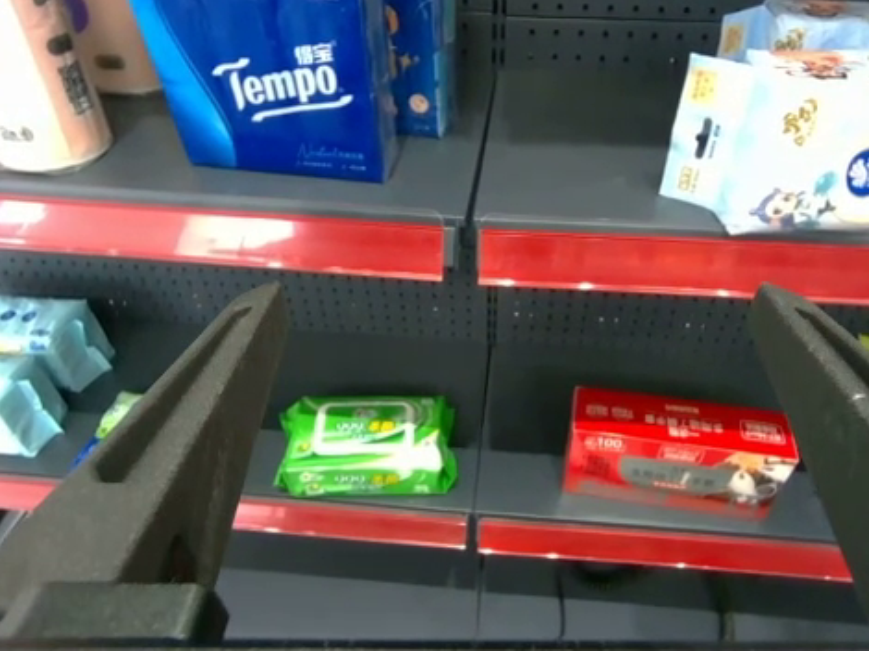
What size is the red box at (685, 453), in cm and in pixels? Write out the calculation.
Actual size ≈ 23.3 cm
Opposite edges: (570, 438), (794, 468)
Size in pixels = √((794 − 570)² + (468 − 438)²) = 226 px
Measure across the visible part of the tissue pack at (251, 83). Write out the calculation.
Actual size ≈ 15.7 cm
Opposite edges: (163, 83), (389, 83)
Size in pixels = 389 − 163 = 226 px
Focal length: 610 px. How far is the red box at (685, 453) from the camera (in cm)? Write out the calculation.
Depth = focal length × actual size / size in pixels = 610 × 23.3 / 226 = 62.9 cm
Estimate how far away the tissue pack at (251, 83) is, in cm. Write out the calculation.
Depth = focal length × actual size / size in pixels = 610 × 15.7 / 226 = 42.4 cm
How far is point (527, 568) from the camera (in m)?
0.980
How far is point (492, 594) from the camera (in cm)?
95.4
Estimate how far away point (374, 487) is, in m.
0.673
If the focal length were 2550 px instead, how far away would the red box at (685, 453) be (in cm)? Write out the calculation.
Depth = focal length × actual size / size in pixels = 2550 × 23.3 / 226 = 262.9 cm
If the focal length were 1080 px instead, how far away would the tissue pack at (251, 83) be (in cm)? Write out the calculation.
Depth = focal length × actual size / size in pixels = 1080 × 15.7 / 226 = 75.0 cm
